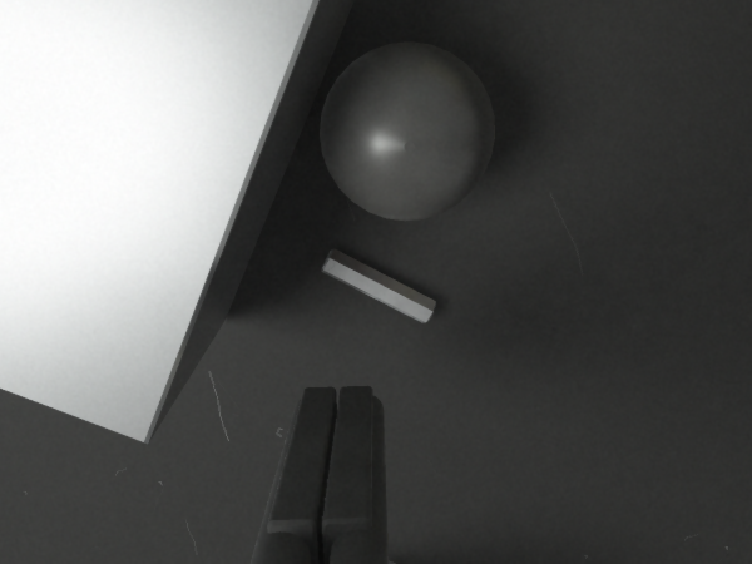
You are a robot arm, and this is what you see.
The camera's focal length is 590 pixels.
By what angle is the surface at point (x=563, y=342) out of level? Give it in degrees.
0
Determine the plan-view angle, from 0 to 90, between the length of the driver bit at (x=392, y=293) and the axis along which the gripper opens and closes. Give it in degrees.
30
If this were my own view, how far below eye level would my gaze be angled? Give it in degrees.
69
